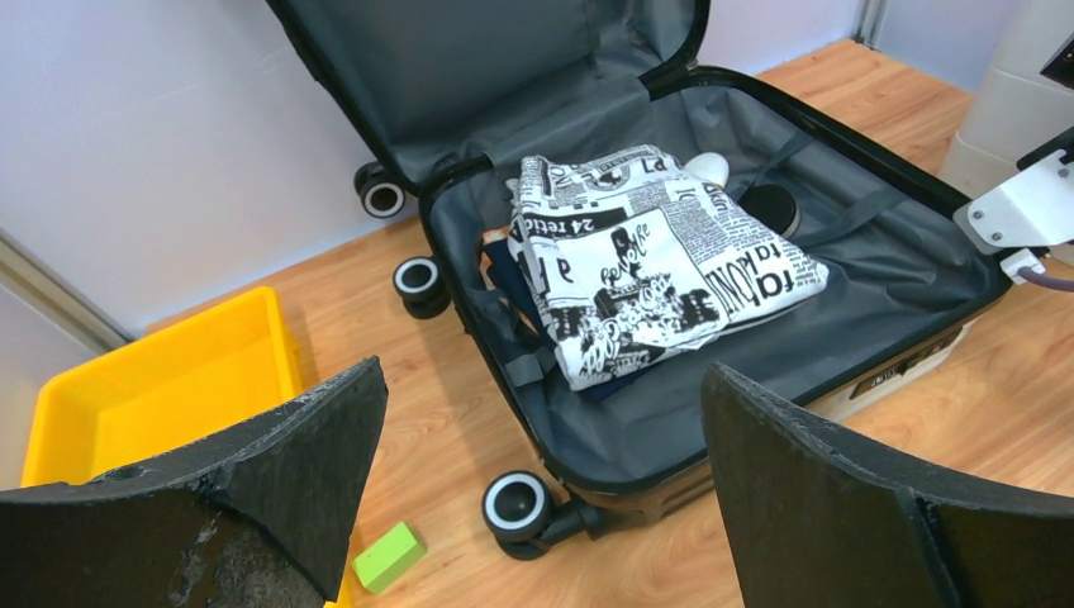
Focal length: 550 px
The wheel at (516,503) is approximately 5 centimetres in width.
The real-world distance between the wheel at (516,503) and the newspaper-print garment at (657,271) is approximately 23 centimetres.
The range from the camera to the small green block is 43 centimetres.
